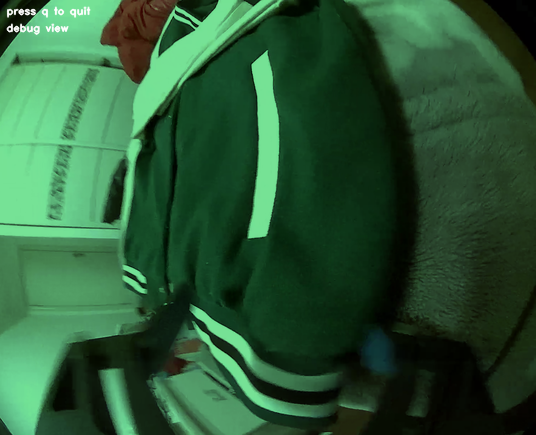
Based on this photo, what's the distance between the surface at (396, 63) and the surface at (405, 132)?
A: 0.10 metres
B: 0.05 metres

B

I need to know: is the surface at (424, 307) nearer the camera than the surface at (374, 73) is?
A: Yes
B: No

A

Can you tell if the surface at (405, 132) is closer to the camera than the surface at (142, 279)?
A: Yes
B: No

A

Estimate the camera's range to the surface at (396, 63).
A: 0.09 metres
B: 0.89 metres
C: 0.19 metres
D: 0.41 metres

A

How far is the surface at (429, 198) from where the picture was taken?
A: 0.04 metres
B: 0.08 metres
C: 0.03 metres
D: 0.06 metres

B

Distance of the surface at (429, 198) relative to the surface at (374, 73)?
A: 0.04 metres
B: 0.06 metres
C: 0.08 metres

C

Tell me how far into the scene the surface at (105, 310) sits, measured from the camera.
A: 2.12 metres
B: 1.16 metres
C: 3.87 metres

A

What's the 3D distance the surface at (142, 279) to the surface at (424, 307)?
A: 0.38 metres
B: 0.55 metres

A

